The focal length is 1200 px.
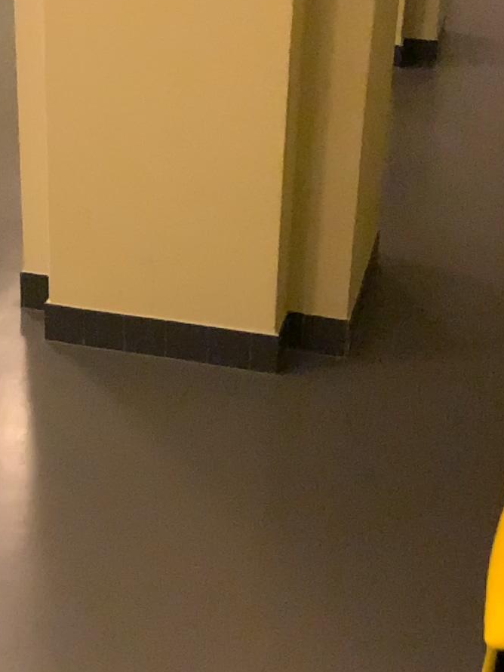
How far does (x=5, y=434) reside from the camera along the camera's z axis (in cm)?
247

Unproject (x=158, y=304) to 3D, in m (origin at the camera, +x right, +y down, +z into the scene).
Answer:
(-0.21, -0.07, 2.73)

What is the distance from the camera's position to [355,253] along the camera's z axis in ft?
8.95

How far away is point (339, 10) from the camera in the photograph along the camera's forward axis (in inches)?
95.2

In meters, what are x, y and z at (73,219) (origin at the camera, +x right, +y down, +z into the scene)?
(-0.40, -0.26, 2.69)

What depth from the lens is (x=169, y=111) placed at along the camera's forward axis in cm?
250

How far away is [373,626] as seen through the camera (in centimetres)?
203

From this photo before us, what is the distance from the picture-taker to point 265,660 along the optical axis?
1944 mm

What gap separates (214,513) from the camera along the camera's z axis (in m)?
2.27

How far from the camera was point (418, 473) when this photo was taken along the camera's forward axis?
7.93 feet

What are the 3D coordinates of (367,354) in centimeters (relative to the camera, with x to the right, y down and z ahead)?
(26, 4, 282)

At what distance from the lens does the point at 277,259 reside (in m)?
2.62
